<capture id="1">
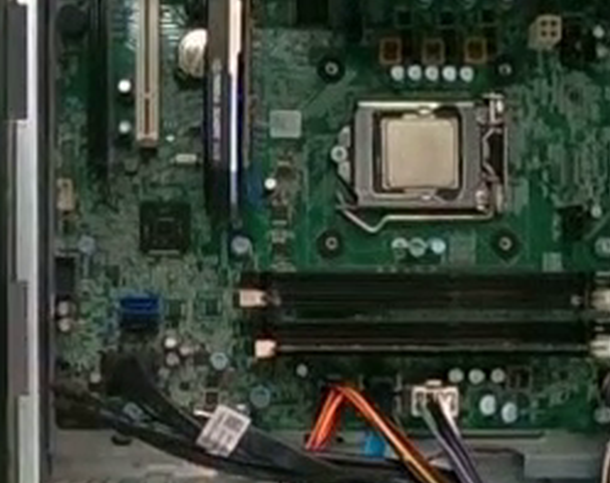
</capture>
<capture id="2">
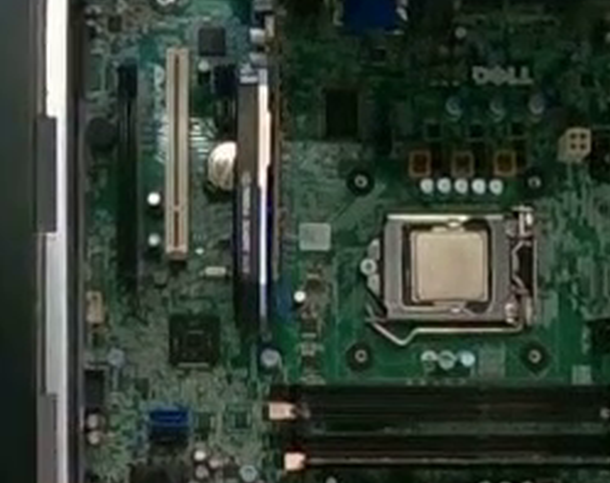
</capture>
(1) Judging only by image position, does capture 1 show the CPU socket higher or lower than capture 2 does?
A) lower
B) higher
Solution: B) higher
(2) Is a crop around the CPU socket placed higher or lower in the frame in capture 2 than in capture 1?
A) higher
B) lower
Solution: B) lower
